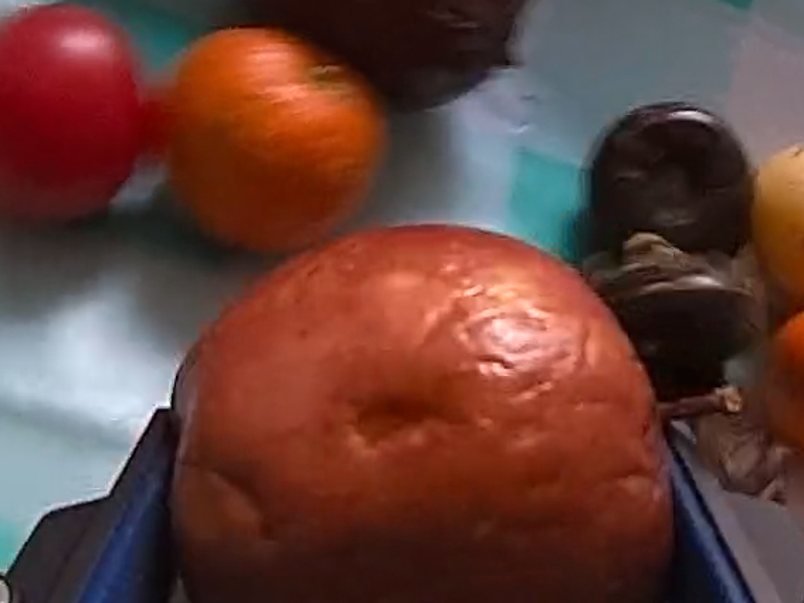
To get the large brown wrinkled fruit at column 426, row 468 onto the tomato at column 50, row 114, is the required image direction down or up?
up

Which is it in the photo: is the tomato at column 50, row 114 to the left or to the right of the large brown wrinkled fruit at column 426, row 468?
left

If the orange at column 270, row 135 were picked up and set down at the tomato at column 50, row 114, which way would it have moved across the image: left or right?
left

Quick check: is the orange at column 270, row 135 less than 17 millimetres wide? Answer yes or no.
no

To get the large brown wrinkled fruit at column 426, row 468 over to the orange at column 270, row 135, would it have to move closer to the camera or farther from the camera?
farther

